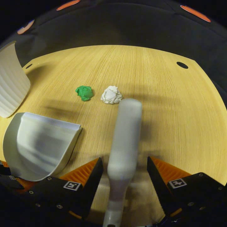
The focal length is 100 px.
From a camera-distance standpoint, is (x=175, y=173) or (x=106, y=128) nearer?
(x=175, y=173)

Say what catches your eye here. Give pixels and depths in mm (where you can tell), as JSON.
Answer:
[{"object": "wooden desktop", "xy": [171, 104], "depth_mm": 188}, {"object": "green paper ball", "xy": [85, 92]}, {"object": "white paper ball", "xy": [111, 94]}]

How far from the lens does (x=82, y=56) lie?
289mm

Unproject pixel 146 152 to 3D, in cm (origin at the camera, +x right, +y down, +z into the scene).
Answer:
(5.1, 6.9, 14.7)

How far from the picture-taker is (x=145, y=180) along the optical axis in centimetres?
12.3

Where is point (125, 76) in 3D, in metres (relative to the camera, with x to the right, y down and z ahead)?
(0.026, -0.098, 0.225)

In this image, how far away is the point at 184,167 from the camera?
0.126 metres

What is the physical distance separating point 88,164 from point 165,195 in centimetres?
10.0

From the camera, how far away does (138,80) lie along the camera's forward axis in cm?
22.0

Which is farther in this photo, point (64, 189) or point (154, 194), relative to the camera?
point (154, 194)

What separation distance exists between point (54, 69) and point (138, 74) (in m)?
0.257

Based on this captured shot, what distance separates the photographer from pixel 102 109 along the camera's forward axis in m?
0.185

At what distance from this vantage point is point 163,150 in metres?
0.146

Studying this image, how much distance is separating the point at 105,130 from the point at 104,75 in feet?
0.474

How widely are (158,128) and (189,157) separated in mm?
91

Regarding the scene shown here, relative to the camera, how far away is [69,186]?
6.1 cm

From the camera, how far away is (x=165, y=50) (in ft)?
1.103

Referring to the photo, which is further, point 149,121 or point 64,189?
point 149,121
